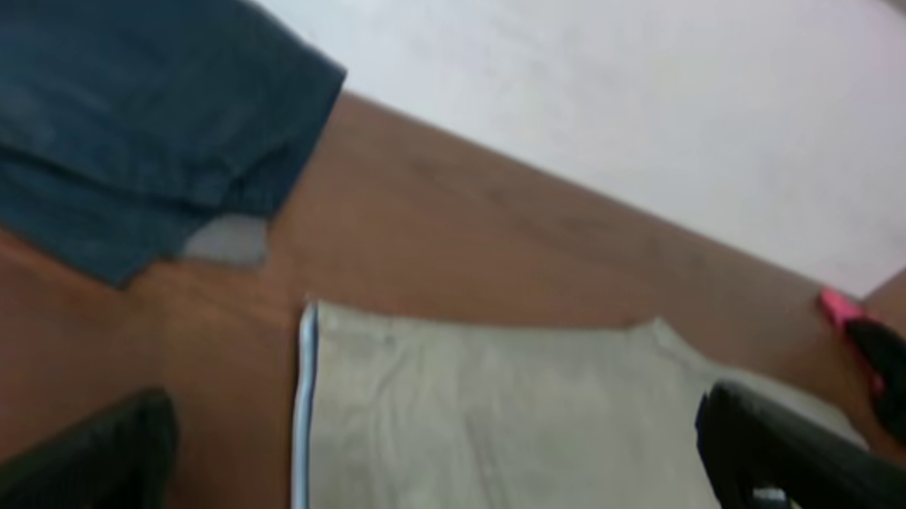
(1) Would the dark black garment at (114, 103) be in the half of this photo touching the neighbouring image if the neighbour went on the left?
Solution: Yes
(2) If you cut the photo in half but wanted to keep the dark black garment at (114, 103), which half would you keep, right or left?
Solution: Left
